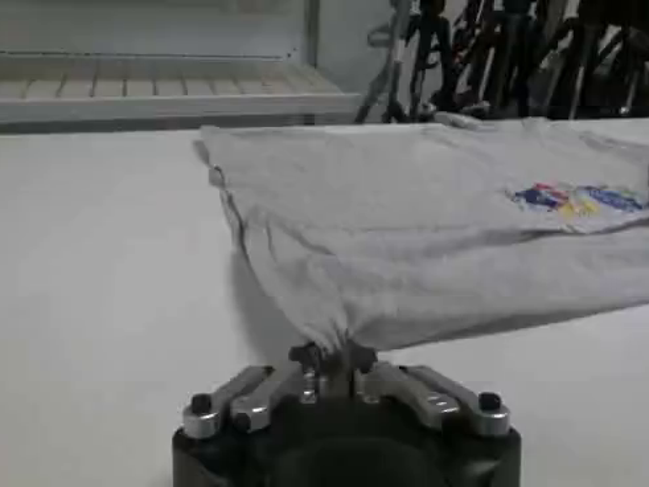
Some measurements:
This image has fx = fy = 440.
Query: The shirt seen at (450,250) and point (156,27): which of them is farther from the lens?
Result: point (156,27)
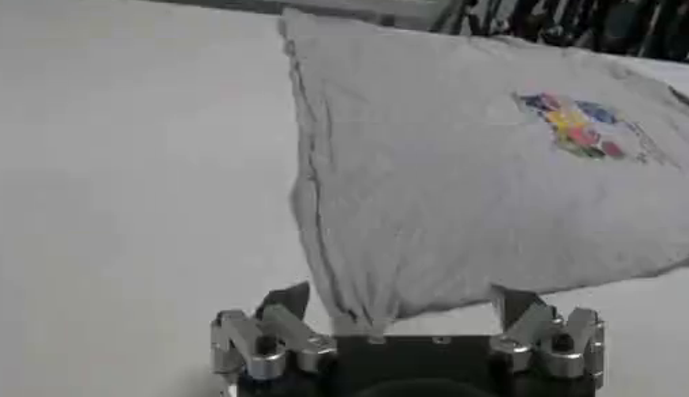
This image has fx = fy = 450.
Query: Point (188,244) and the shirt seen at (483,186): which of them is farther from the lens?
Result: the shirt seen at (483,186)
